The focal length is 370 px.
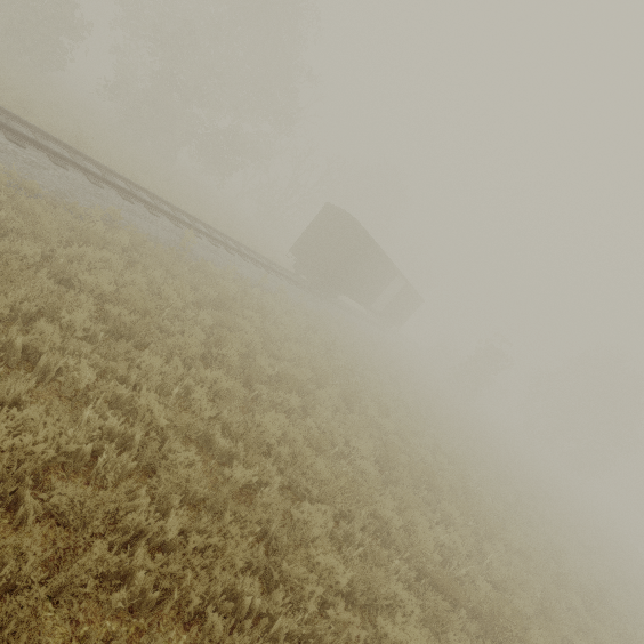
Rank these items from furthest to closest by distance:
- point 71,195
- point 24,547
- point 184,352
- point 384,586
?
point 71,195, point 184,352, point 384,586, point 24,547

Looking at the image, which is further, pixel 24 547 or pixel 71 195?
pixel 71 195

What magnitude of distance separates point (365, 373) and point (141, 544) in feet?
43.8

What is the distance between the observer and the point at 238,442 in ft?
18.8

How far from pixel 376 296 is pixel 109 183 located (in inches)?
779

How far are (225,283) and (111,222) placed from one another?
3.69m

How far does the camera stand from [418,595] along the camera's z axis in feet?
20.3

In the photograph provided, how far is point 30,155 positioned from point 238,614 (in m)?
10.3

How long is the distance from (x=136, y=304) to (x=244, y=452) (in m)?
3.15

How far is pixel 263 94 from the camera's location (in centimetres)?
2808

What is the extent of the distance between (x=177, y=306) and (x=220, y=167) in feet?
79.0

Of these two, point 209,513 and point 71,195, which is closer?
point 209,513

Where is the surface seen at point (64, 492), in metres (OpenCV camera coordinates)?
(-2.31, 1.53, 3.21)

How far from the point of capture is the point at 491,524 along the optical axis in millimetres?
10293

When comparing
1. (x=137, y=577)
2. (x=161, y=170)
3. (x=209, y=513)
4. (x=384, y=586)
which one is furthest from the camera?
(x=161, y=170)

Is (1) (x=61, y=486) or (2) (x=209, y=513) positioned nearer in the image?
(1) (x=61, y=486)

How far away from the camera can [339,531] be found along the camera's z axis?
5.67 meters

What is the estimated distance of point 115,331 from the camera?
598 centimetres

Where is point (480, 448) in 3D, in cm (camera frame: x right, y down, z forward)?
(782, 625, 1880)

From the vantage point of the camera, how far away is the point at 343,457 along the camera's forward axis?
866 cm

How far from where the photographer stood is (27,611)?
242 cm
